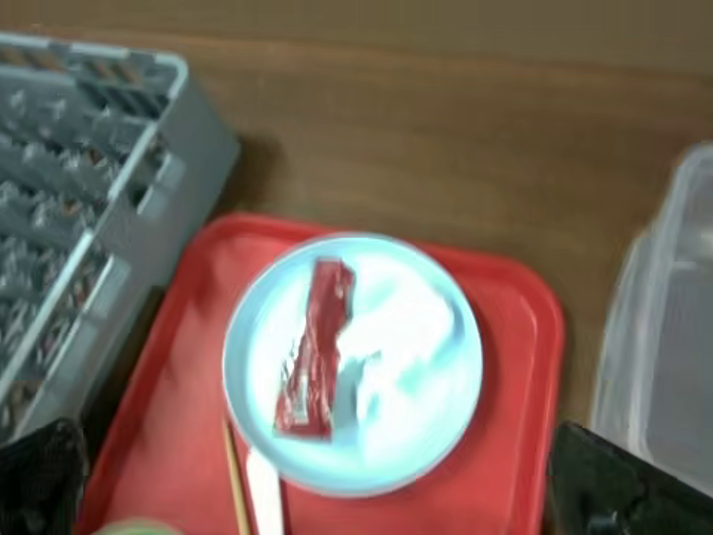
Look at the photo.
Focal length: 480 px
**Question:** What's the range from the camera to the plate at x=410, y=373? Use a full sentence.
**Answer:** The estimated depth of the plate at x=410, y=373 from the camera is 34.2 cm.

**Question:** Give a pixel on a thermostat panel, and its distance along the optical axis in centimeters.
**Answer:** I can't spot any thermostat panel.

